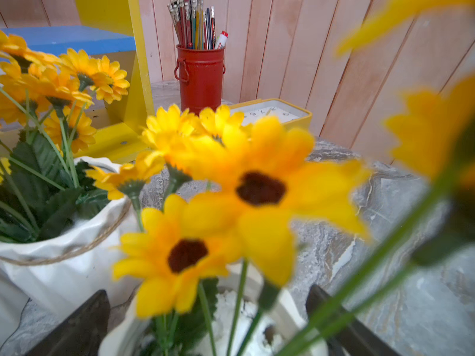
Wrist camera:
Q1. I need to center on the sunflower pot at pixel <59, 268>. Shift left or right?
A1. Left, that's it.

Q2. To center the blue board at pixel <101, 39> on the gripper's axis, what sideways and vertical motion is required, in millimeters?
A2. The gripper should go 111 mm left and 119 mm up.

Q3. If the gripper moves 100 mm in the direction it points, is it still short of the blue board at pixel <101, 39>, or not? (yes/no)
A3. yes

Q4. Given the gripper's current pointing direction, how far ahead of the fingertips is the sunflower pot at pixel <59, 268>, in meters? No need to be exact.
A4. 0.02 m along the approach axis.

